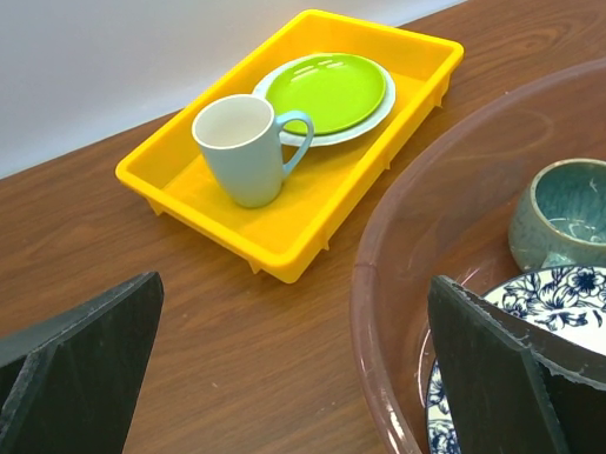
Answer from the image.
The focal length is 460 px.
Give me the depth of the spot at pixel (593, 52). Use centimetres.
59 centimetres

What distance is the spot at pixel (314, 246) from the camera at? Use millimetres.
433 millimetres

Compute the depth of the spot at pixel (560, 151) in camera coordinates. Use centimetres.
38 centimetres

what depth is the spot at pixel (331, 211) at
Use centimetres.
42 centimetres

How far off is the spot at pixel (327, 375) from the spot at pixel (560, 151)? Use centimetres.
28 centimetres

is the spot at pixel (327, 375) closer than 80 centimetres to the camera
Yes

